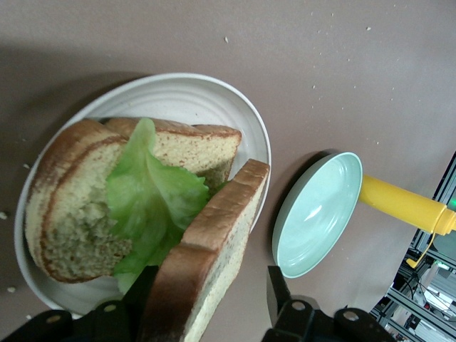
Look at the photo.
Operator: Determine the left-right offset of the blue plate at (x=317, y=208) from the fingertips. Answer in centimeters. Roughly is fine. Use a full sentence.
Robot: The lateral offset of the blue plate at (x=317, y=208) from the gripper fingertips is 15 cm right.
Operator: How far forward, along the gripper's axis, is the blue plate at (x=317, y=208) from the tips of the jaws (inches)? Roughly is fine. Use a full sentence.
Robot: The gripper's remaining advance to be level with the blue plate at (x=317, y=208) is 10 in.
